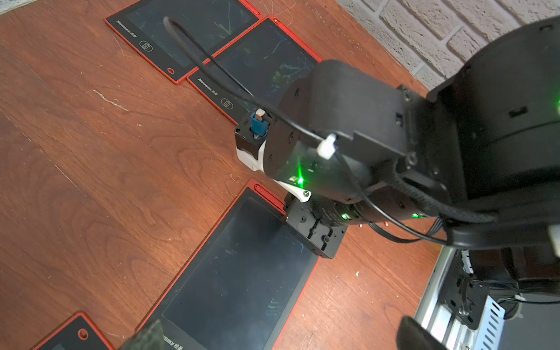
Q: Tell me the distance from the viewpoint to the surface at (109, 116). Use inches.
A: around 12.9 in
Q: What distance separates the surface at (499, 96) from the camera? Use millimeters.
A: around 115 mm
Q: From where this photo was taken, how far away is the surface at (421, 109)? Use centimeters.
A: around 14.0 cm
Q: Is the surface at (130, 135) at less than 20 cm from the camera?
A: nope
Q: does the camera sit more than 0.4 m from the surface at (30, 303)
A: nope
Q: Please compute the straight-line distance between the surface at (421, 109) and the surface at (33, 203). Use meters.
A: around 0.391 m
